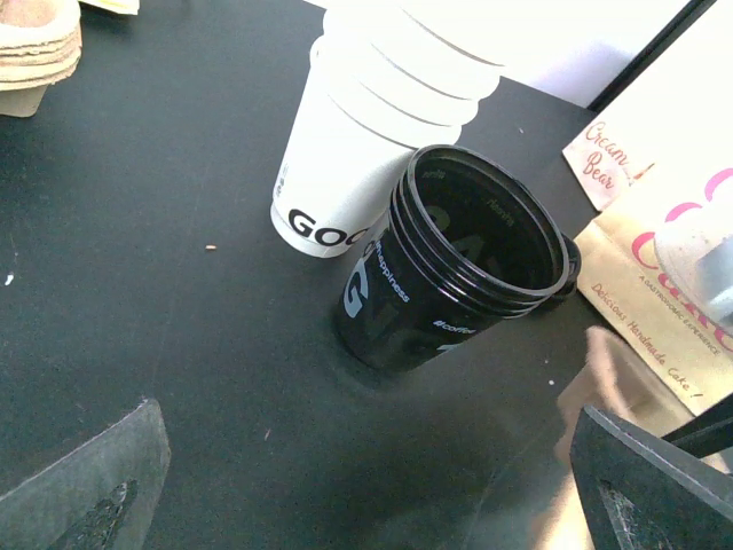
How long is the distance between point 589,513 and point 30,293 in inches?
9.02

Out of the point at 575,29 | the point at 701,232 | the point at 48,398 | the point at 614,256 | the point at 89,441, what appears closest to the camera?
the point at 89,441

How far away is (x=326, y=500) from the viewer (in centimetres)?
20.9

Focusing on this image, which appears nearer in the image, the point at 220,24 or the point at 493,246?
the point at 493,246

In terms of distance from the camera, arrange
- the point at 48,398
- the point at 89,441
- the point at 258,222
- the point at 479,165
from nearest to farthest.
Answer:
the point at 89,441 < the point at 48,398 < the point at 479,165 < the point at 258,222

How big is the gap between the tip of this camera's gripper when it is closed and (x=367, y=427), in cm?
15.2

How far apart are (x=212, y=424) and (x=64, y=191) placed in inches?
5.83

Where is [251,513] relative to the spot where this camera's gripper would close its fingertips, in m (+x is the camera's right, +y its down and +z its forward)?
(-0.051, 0.068, 0.095)

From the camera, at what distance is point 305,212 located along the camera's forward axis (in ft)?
0.87

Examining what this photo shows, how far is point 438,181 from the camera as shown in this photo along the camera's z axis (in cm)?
23.8

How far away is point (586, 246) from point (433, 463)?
0.27 m

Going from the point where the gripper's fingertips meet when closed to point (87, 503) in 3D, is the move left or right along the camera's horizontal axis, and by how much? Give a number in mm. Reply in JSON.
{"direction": "left", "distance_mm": 45}

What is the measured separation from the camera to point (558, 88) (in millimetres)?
798

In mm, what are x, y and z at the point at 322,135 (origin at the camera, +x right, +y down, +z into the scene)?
(-23, -71, 224)

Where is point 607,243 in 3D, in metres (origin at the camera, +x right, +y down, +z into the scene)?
(0.211, -0.030, 0.393)

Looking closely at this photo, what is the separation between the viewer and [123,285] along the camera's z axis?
0.730 ft

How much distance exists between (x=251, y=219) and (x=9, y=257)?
0.12m

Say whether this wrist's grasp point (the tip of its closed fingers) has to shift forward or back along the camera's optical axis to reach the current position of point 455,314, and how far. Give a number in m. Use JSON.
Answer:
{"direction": "forward", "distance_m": 0.102}

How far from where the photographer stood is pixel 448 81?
18.9cm

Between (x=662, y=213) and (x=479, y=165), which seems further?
(x=662, y=213)

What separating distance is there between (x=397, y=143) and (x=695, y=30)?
0.48 meters

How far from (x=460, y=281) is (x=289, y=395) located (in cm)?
10.9

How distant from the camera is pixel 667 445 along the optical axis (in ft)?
0.24

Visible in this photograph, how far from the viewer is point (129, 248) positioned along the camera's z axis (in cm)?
23.6

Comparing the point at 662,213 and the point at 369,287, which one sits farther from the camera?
the point at 662,213

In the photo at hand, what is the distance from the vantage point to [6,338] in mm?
186

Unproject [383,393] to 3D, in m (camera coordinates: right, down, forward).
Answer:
(0.009, 0.066, 0.258)
